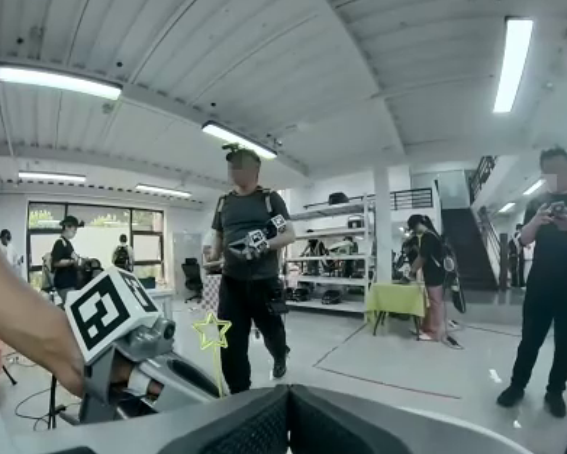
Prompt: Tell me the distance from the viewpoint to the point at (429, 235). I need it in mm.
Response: 2213 millimetres

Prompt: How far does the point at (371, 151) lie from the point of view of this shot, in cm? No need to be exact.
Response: 382 centimetres

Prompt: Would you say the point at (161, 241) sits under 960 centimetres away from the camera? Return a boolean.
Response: true

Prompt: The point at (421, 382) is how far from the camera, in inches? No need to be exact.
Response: 51 inches

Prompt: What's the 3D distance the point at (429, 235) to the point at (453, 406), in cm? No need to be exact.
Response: 177 centimetres

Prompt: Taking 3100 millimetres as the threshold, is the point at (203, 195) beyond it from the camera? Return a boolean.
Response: true

